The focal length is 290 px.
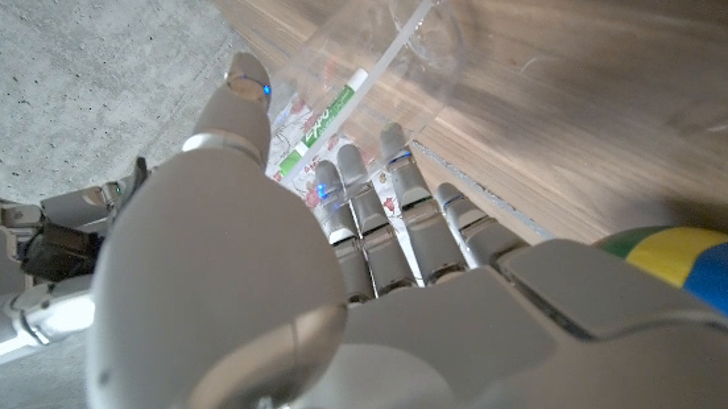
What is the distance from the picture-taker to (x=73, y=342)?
34.56 inches

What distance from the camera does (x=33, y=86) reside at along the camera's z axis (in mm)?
534

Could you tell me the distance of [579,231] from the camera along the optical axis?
8.23 inches

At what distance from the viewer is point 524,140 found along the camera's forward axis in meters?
0.175

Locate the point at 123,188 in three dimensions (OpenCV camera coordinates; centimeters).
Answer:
(-16.5, -1.0, 18.7)

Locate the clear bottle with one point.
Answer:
(412, 36)

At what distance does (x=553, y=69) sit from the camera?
0.124 m

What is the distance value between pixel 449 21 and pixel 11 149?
34.95 inches

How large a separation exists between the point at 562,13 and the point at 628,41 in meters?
0.020

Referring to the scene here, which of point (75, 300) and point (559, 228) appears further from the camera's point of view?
point (559, 228)

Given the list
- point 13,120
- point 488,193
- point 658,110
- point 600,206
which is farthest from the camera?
point 13,120

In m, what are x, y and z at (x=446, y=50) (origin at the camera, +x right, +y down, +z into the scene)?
(0.036, -0.062, 0.138)

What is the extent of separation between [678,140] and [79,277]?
10.92 inches

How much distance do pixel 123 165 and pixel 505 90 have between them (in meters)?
0.893

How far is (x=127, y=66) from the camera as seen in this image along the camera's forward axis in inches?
24.32

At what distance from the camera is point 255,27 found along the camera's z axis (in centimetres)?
50.8

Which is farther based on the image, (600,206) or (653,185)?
(600,206)

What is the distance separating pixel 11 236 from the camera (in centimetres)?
14.7
